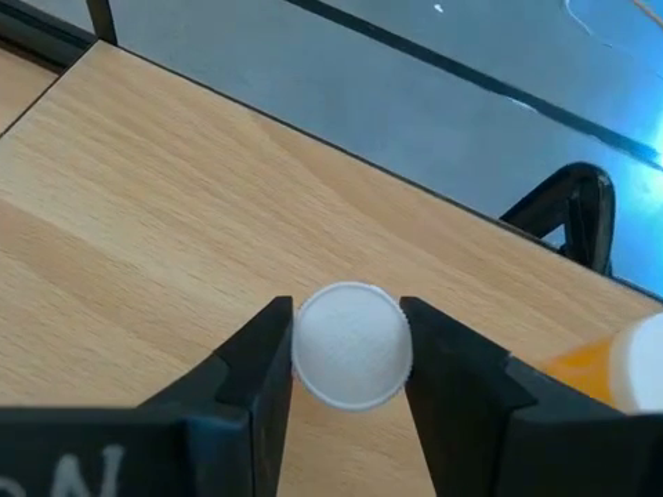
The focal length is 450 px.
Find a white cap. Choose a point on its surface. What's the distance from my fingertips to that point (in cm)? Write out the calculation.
Where the fingertips would meet: at (346, 323), depth ~ 10.9 cm
White cap: at (352, 344), depth ~ 9.2 cm
Ahead = object depth - fingertip depth = 9.2 - 10.9 = -1.7 cm
Right of the fingertips ~ 0.0 cm
Down from the fingertips ~ 0.1 cm
Total distance = sqrt(ahead**2 + right**2 + down**2) = sqrt((-1.7)**2 + 0.0**2 + 0.1**2) = 1.7 cm
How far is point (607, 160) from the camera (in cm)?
150.9
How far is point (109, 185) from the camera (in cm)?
17.1
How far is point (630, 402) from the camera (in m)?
0.10
